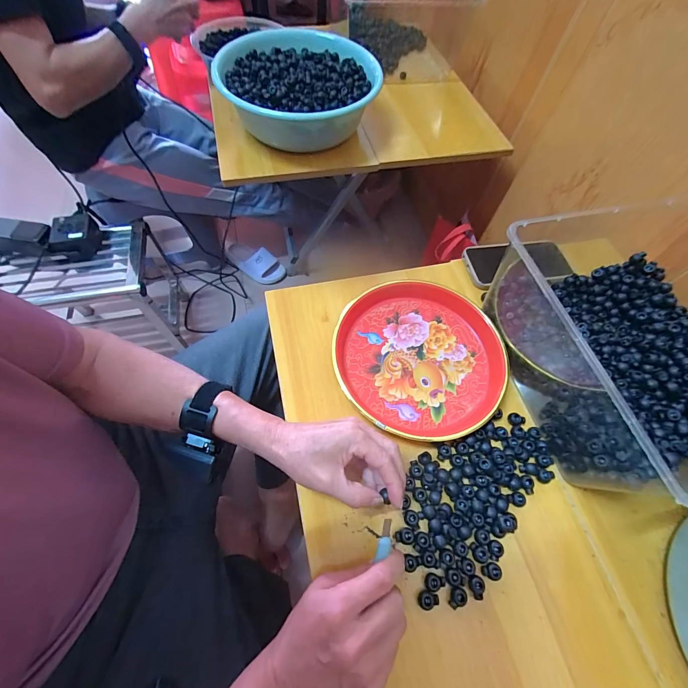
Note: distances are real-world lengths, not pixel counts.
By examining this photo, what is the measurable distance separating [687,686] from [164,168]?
41.48 inches

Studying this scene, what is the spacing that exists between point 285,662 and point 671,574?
39.2cm

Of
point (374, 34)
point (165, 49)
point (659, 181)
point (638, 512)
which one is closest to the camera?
point (638, 512)

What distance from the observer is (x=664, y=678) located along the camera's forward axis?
0.299 metres

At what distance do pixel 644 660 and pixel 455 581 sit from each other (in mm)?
181

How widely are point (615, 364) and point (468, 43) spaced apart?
28.55 inches

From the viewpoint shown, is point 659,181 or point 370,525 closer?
point 370,525

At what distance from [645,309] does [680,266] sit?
0.078 metres

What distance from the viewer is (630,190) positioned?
49.6 centimetres

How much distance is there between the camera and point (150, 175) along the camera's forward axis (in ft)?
2.157

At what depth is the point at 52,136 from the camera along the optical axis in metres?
0.570

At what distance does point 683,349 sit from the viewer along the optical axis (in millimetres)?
397

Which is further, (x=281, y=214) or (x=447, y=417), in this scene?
(x=281, y=214)

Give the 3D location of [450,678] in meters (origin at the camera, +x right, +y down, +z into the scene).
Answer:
(0.098, 0.309, 0.302)

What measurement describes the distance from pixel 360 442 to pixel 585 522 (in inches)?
10.71

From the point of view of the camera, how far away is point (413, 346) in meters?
0.444

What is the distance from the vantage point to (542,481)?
1.221 ft

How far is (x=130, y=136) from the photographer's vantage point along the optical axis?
2.010 ft

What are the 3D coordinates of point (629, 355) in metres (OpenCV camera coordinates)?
(0.362, 0.015, 0.415)

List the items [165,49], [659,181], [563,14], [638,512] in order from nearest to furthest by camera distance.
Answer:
1. [638,512]
2. [659,181]
3. [563,14]
4. [165,49]

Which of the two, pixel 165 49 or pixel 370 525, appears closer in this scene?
pixel 370 525

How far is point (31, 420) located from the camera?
10.49 inches

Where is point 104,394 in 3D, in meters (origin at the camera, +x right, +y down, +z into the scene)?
(-0.239, 0.051, 0.328)
